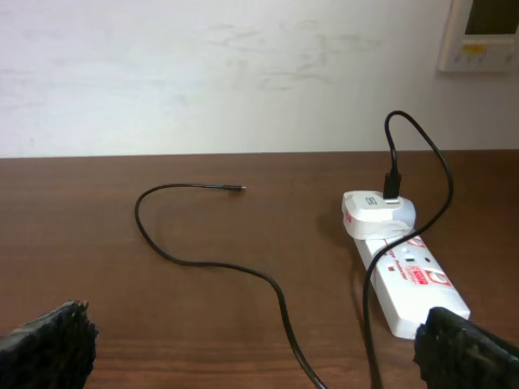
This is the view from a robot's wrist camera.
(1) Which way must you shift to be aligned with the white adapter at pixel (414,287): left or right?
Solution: right
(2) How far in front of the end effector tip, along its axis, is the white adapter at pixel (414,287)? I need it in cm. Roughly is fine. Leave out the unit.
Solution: 17
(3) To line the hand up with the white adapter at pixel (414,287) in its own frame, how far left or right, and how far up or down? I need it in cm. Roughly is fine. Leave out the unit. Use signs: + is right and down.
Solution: (13, 13)
